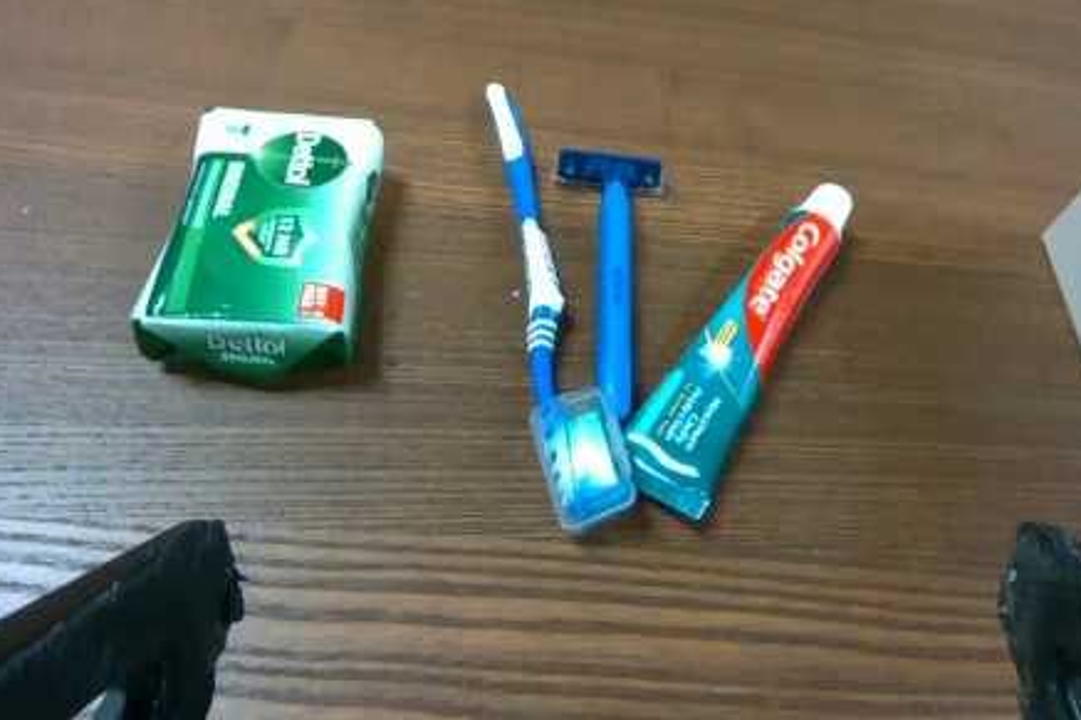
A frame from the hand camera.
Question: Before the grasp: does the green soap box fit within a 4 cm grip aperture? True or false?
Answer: False.

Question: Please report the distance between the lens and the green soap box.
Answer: 21.5 cm.

